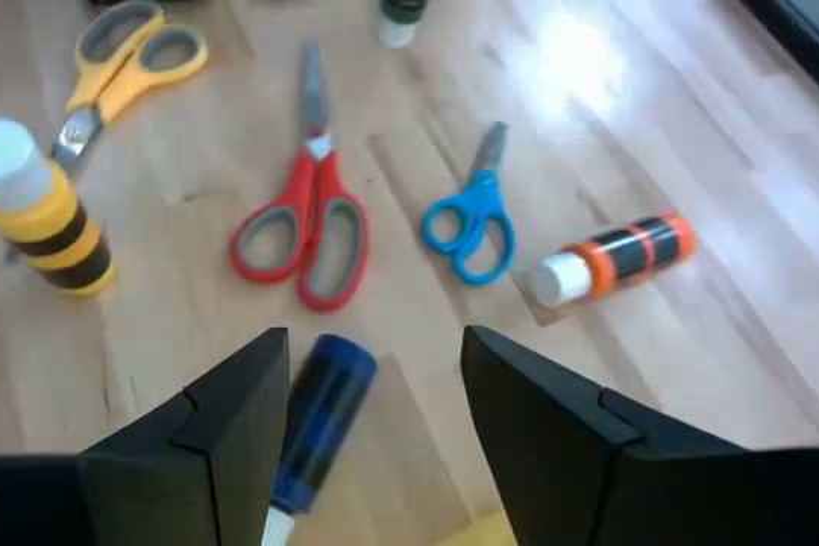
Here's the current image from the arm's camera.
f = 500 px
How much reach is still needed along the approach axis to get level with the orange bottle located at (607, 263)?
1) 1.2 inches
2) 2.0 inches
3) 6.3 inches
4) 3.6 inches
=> 3
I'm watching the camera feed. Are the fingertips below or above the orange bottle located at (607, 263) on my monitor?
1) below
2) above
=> 1
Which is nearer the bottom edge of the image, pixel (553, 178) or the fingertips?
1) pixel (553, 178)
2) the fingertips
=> 2
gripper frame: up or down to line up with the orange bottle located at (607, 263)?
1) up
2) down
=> 2
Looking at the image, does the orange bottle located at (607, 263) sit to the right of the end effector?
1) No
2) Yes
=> 2
